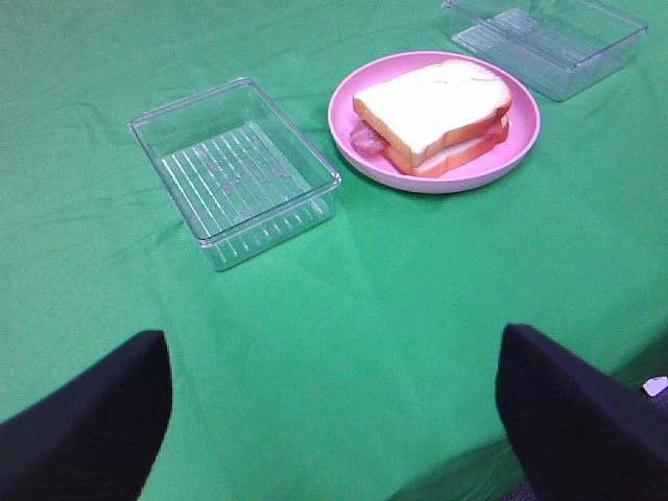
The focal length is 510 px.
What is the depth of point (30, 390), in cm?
38.2
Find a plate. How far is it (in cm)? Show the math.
Location: (497, 162)
Edge pixels: (329, 122), (540, 122)
Size in pixels = 540 − 329 = 211 px
Physical size ≈ 20.7 cm
Depth = focal length × physical size ÷ size in pixels = 510 × 20.7 ÷ 211 = 50.0 cm
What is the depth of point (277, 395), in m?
0.371
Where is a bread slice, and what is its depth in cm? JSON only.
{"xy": [434, 106], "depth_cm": 49.5}
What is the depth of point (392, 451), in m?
0.342
